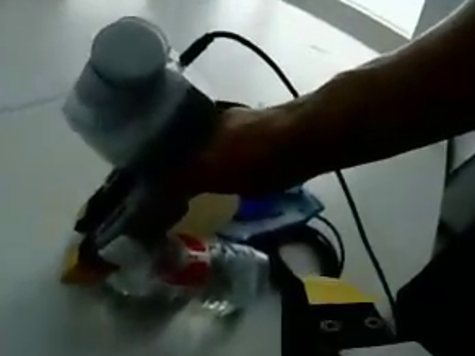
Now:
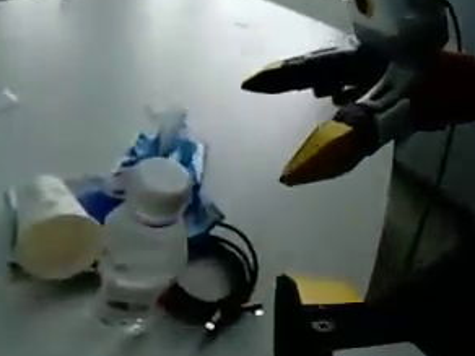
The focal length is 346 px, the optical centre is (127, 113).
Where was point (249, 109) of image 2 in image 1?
hidden
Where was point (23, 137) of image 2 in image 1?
hidden
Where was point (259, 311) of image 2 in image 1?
hidden
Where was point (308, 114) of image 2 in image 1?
hidden
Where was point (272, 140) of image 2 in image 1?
hidden
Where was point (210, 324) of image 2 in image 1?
hidden
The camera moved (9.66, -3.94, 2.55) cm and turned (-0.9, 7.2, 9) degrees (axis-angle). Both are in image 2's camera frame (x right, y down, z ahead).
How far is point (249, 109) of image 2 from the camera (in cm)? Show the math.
In image 1: hidden, so can't triangulate
Depth by eye ≈ 63.9 cm
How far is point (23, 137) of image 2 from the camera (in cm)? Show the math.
In image 1: hidden, so can't triangulate
Depth by eye ≈ 50.7 cm
